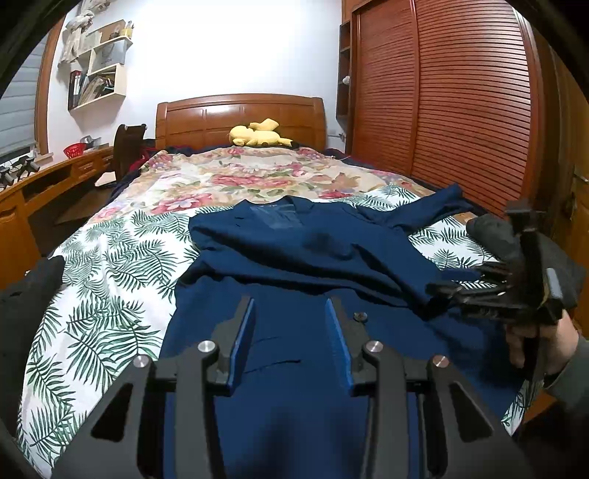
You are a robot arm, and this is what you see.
distance the surface at (163,233) and the surface at (196,136)
Answer in inches.
The distance of the surface at (163,233) from the surface at (196,136) is about 57.4 inches.
Looking at this photo, would you say the surface at (313,205) is nearer to the camera than the surface at (275,152)? (Y/N)
Y.
distance camera the surface at (351,105)
Answer in inches.
The distance between the lens and the surface at (351,105) is 59.0 inches.
